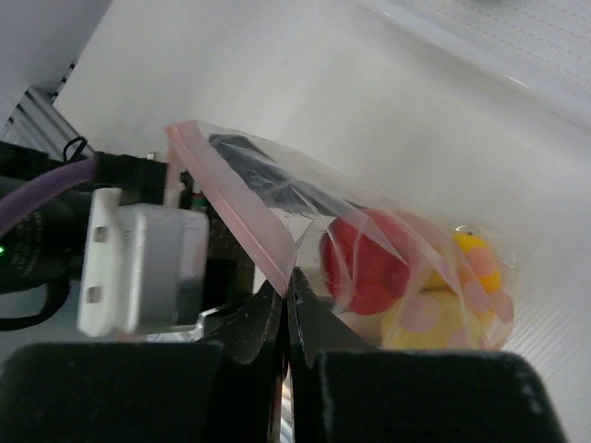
Question: point (512,281) or point (303,107) nearer to camera
Answer: point (512,281)

Question: What is the depth value of point (435,59), in centimetres? No need to be exact. Leave out the unit.
Answer: 39

Question: So how far away from us is point (439,99) in this picture, in centimetres? No need to be exact. Leave out the unit.
Answer: 38

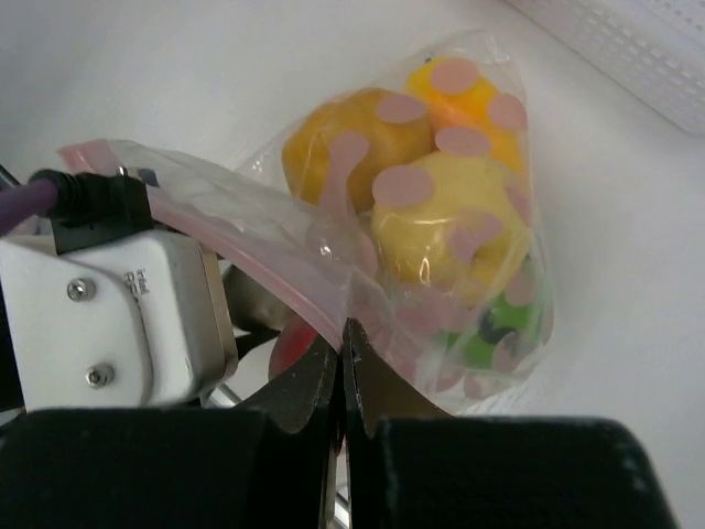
Question: point (238,225) or point (116,274) nearer to camera
Answer: point (116,274)

Question: What is the depth value of point (110,269), in centimetres? No need to be exact. Leave out the unit.
Answer: 10

Question: So how far away from us is point (311,77) in this picture, in centimetres? No need to be exact. Leave out the unit.
Answer: 35

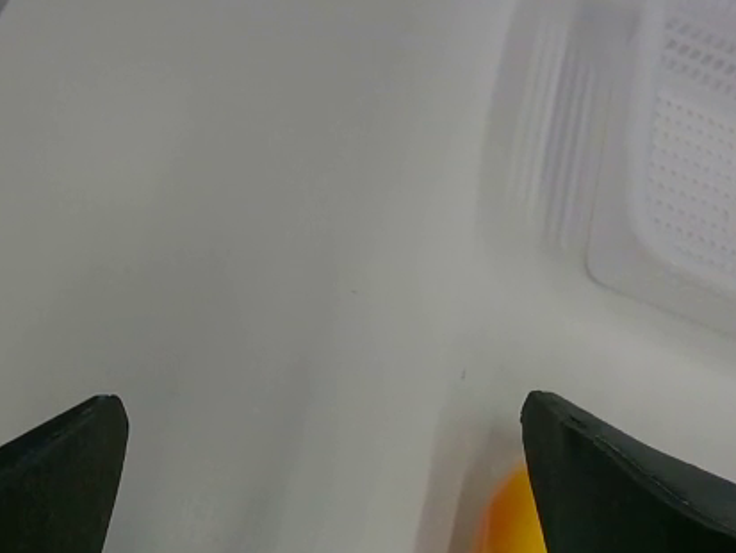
Question: point (375,84) or point (587,473) nearer to camera
Answer: point (587,473)

Question: What is the depth value of point (731,234), in centimetres? No need to be exact. Leave out the unit.
Answer: 54

Question: So how far away from us is point (653,277) in this picture, in centimetres? No need to be exact. Leave out the unit.
Answer: 44

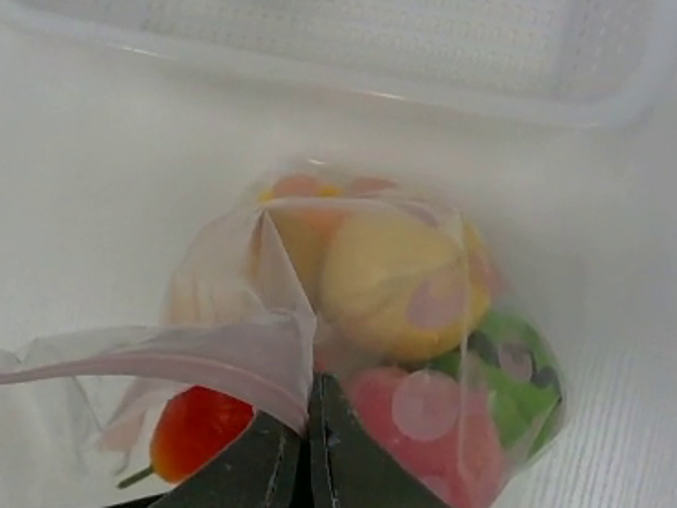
Question: point (203,488) or point (549,15) nearer to camera
Answer: point (203,488)

Question: What is the depth value of point (280,484), in centimetres? No need to be exact. Leave out the unit.
Answer: 9

Question: So how far away from us is point (523,45) in this picture, in centimetres? No need to be exact. Leave out the unit.
Answer: 44

